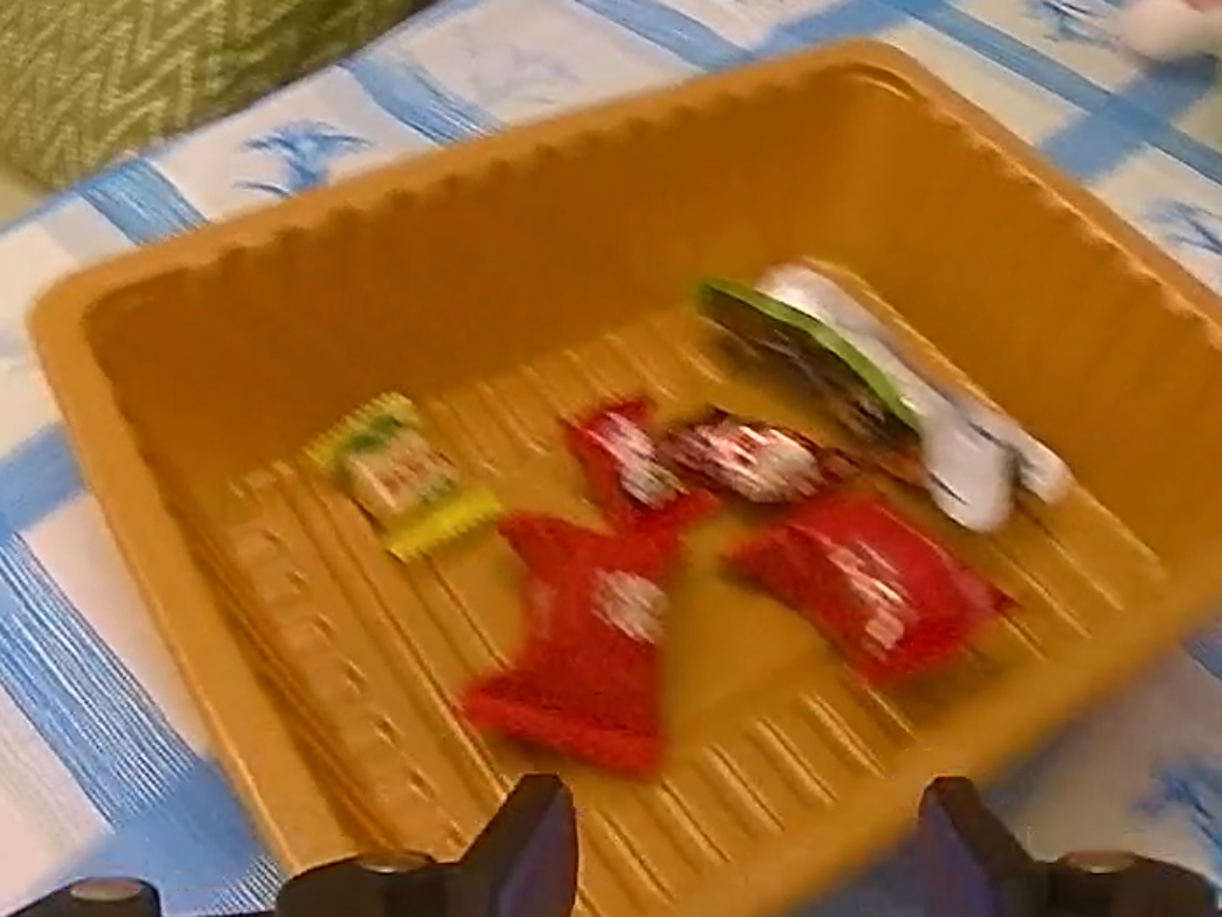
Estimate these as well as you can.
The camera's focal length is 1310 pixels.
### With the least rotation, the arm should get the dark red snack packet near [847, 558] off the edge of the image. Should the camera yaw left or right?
left

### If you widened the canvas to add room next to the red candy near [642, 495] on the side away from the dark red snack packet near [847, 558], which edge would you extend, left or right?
left

